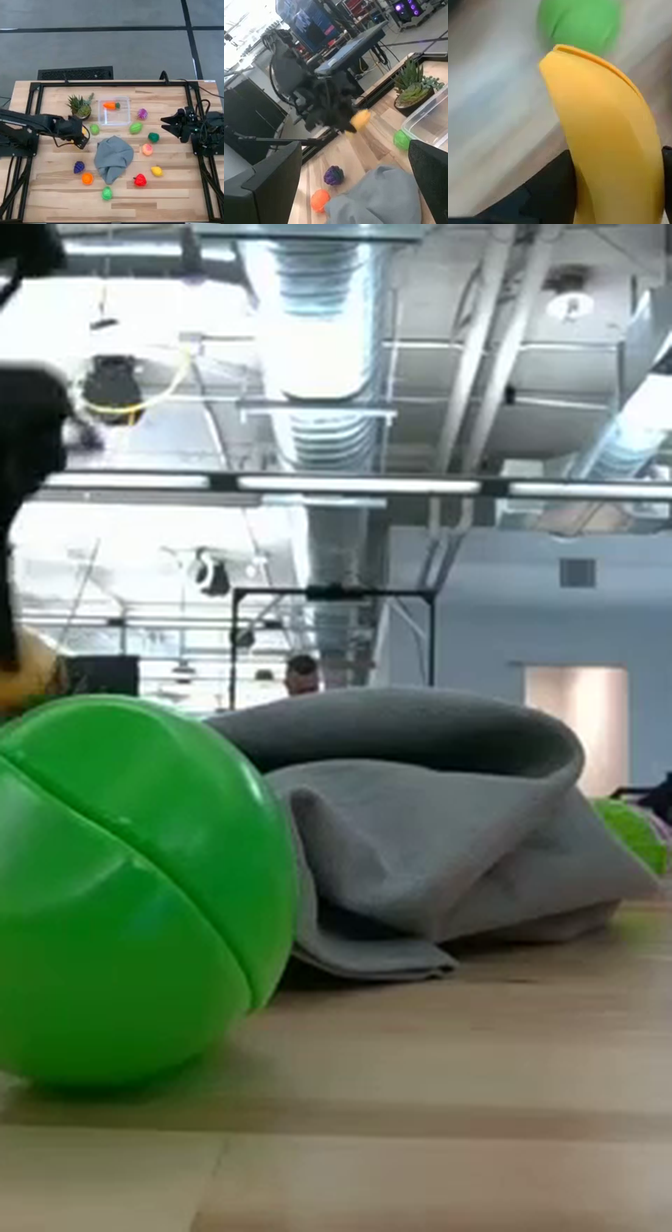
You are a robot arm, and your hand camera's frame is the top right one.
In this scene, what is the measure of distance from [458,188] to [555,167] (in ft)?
0.386

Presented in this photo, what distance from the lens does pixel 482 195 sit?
7.31 inches

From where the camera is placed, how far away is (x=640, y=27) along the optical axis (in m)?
0.208

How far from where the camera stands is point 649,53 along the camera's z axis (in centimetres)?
20.7

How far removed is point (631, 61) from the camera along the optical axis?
205mm

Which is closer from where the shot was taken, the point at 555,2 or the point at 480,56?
the point at 555,2

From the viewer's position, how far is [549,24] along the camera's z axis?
0.169 m

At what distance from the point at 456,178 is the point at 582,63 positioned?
14.0 centimetres

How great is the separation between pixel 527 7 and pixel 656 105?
0.381 feet

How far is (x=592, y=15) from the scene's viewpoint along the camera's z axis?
0.164 metres

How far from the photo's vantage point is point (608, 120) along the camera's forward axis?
77 mm

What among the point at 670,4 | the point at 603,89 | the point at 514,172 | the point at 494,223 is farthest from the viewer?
the point at 670,4

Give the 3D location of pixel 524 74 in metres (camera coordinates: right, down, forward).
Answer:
(-0.023, -0.026, 0.195)

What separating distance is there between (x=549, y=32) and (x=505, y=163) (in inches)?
3.48

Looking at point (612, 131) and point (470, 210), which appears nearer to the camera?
point (612, 131)

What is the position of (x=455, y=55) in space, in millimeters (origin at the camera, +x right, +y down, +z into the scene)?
(-67, -37, 190)

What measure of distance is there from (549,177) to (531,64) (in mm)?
127

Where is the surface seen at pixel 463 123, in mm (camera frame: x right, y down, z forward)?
(-61, 8, 188)

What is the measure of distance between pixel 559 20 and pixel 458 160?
108 mm

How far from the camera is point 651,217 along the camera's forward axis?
3.34 inches

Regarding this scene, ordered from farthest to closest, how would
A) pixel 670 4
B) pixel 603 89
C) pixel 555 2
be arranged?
pixel 670 4
pixel 555 2
pixel 603 89

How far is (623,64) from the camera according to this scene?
0.204 meters

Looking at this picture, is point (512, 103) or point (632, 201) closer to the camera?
point (632, 201)
